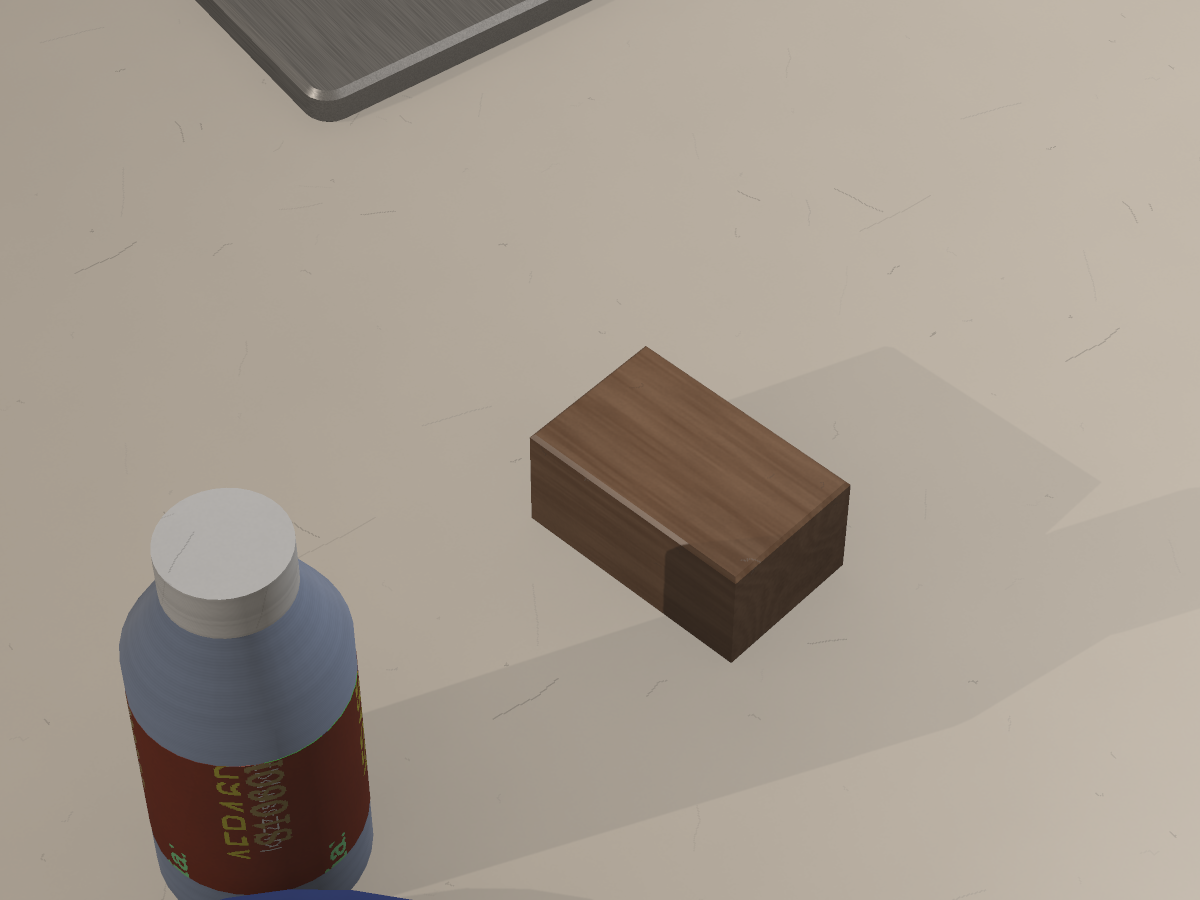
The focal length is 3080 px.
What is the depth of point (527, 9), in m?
0.897
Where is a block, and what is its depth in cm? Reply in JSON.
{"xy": [688, 502], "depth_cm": 74.4}
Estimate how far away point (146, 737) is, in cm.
66.2
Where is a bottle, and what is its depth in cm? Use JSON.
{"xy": [246, 706], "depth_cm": 64.5}
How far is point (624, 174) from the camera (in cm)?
86.7
